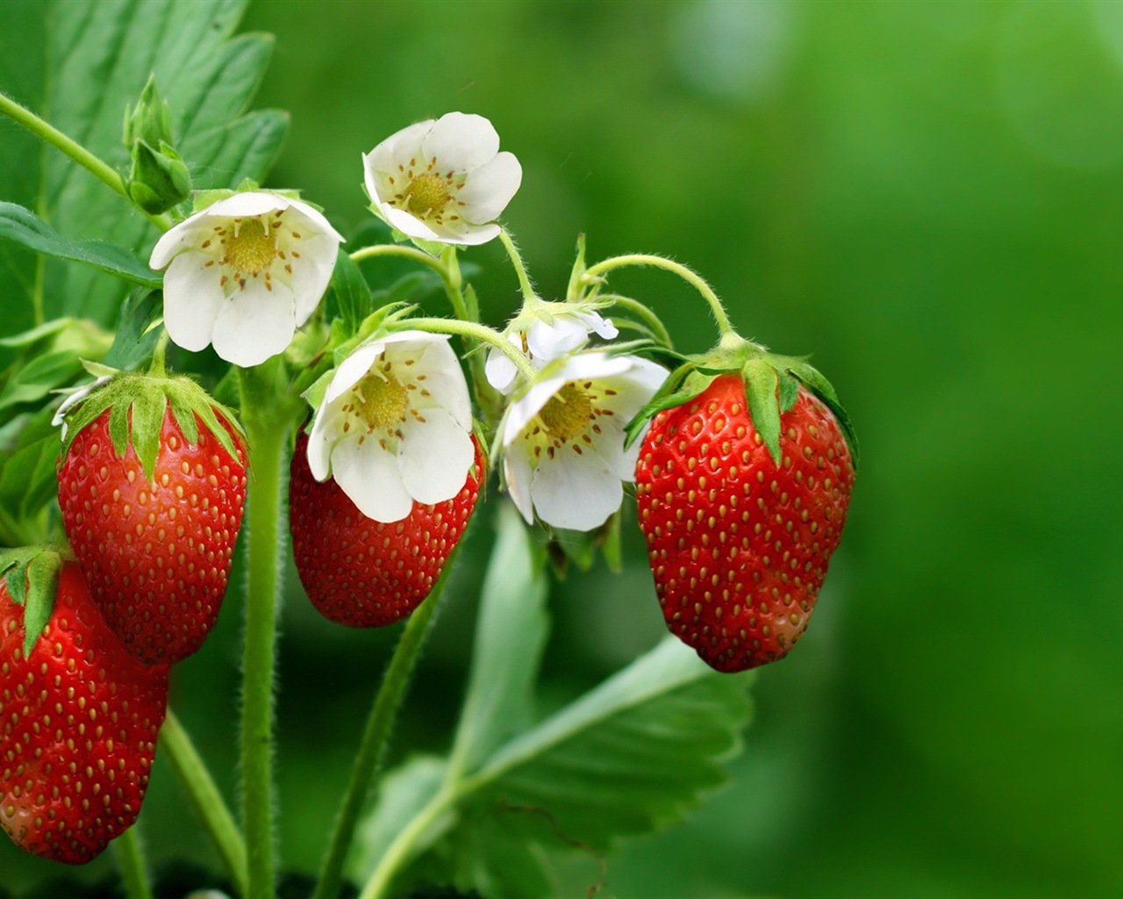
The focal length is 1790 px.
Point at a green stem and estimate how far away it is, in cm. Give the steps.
Pixel: (204, 799)
Edges: (168, 709), (245, 894)
Size in pixels = √((245 - 168)² + (894 - 709)²) = 200 px
Physical size ≈ 2.9 cm
Distance from the camera = focal length · physical size / size in pixels = 1790 · 2.9 / 200 = 26.0 cm
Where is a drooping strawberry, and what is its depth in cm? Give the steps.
Pixel: (744, 508)
Edges: (721, 670), (766, 357)
Size in pixels = √((766 - 721)² + (670 - 357)²) = 316 px
Physical size ≈ 3.8 cm
Distance from the camera = focal length · physical size / size in pixels = 1790 · 3.8 / 316 = 21.5 cm
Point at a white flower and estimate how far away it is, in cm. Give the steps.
Pixel: (245, 274)
Edges: (167, 326), (325, 220)
Size in pixels = √((325 - 167)² + (326 - 220)²) = 190 px
Physical size ≈ 2.2 cm
Distance from the camera = focal length · physical size / size in pixels = 1790 · 2.2 / 190 = 20.7 cm
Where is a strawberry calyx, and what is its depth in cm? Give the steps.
Pixel: (759, 389)
Edges: (662, 384), (838, 398)
Size in pixels = √((838 - 662)² + (398 - 384)²) = 177 px
Physical size ≈ 2.1 cm
Distance from the camera = focal length · physical size / size in pixels = 1790 · 2.1 / 177 = 21.2 cm
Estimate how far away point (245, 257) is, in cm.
21.2
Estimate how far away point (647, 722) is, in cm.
31.6
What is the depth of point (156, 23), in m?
0.282
